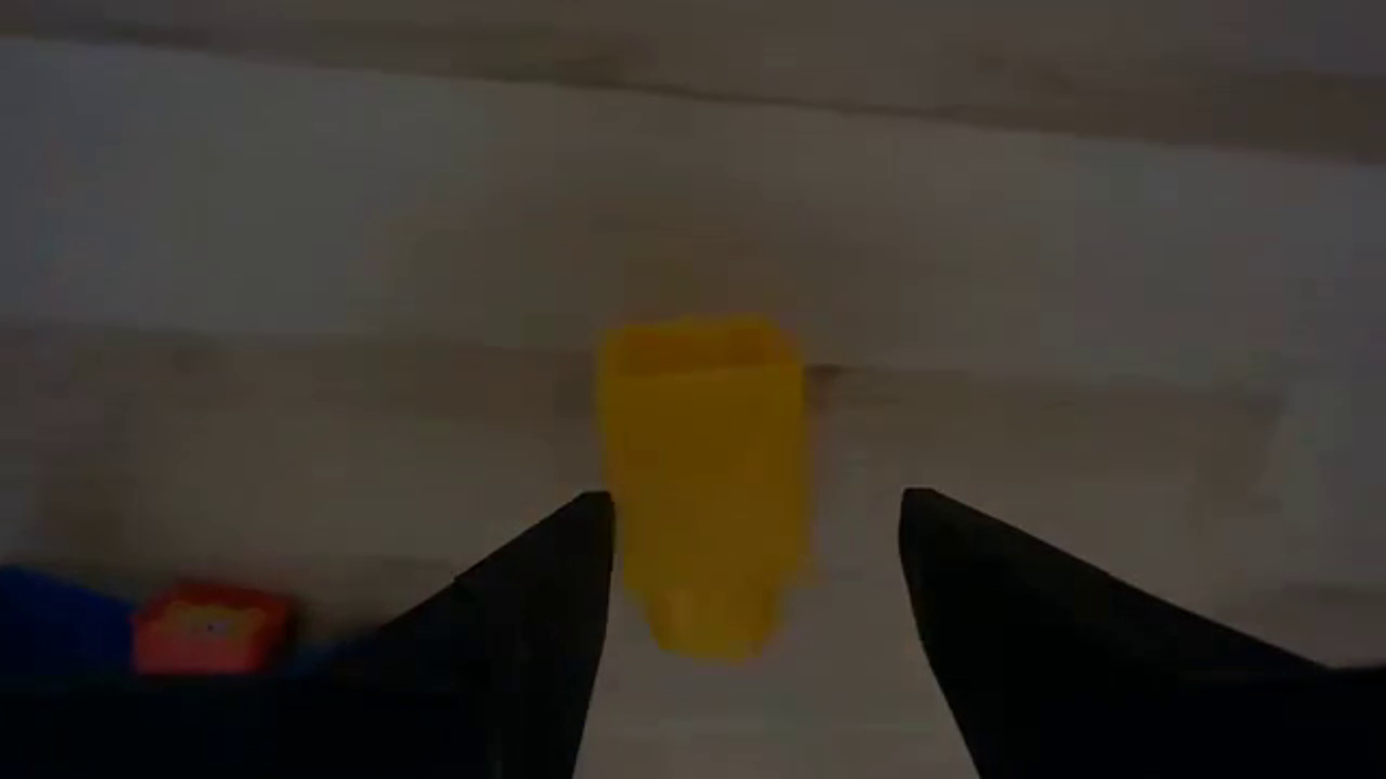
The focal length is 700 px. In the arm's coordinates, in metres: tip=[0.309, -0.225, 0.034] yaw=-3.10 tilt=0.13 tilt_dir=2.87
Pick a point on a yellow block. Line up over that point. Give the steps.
Yellow block: pixel (698, 481)
Going straight down, the gripper lands at: (755, 498)
Gap right in the picture ~ -0.010 m
Gap up in the picture ~ 0.003 m
Picture right, in the arm's axes = (cos(yaw), sin(yaw)) = (cos(-3.10), sin(-3.10)) = (-0.999, -0.042)
Picture up, in the arm's axes = (-sin(yaw), cos(yaw)) = (0.042, -0.999)
Move = gap right * picture right + gap up * picture up = -0.010 * (-0.999, -0.042) + 0.003 * (0.042, -0.999) = (0.010, -0.003) m
Goal = tip + move = (0.309, -0.225) + (0.010, -0.003) = (0.319, -0.228) m
Distance to move = sqrt(0.010**2 + (-0.003)**2) = 0.010 m
Lined up to begin with (within 0.02 m)? 0.010 < 0.02, so yes
